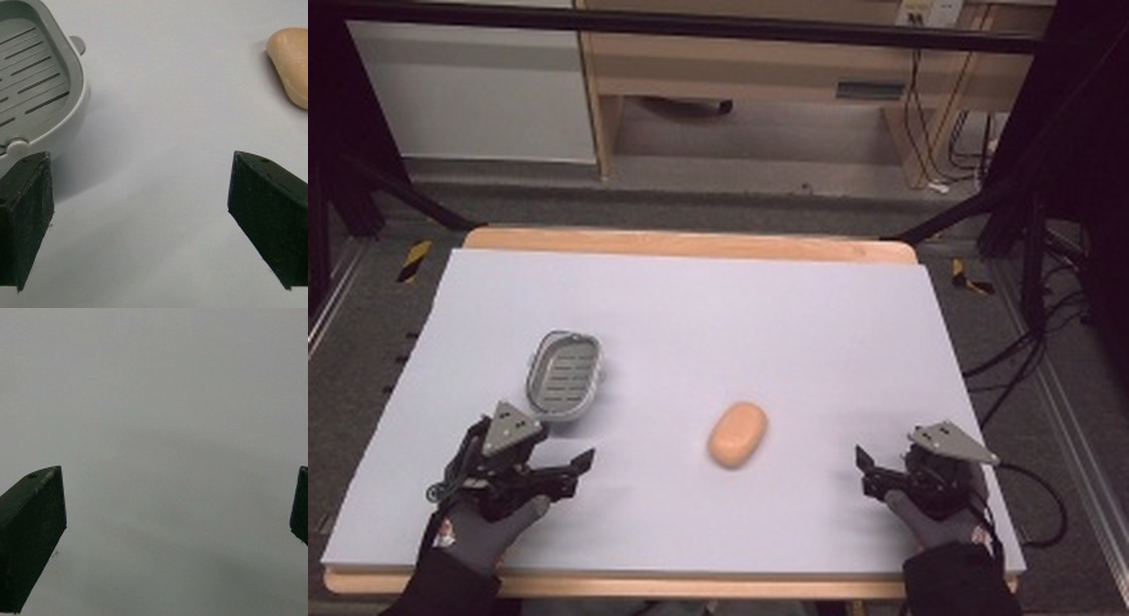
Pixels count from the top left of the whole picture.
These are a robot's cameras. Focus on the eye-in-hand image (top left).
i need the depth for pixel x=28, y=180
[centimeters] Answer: about 7.3 cm
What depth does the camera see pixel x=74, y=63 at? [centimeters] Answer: about 13.5 cm
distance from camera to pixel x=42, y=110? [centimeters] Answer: about 13.6 cm
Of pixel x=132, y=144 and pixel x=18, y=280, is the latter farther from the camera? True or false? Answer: false
